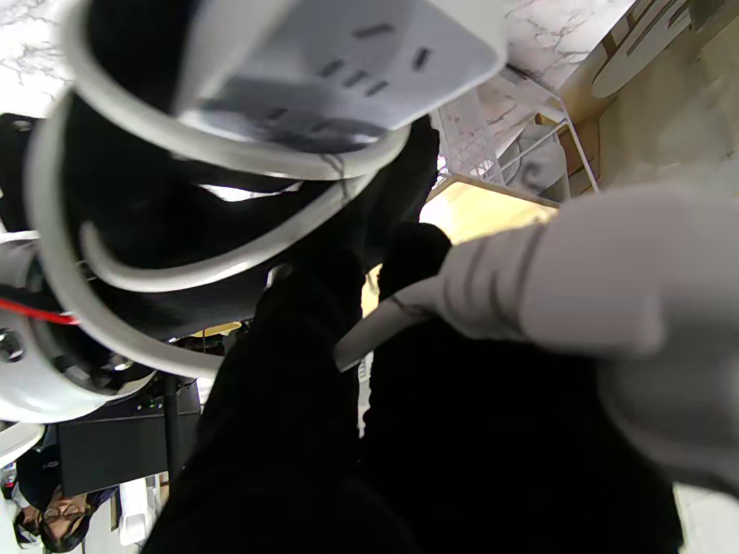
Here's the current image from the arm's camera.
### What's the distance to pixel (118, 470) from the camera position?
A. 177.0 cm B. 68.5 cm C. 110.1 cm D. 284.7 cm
C

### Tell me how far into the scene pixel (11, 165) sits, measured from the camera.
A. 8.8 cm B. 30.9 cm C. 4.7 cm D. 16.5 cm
D

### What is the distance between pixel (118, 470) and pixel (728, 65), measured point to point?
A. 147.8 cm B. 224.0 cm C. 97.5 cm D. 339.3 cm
A

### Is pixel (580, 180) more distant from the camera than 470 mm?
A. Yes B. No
A

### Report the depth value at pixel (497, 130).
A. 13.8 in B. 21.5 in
B

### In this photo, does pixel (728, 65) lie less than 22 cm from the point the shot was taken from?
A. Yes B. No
B

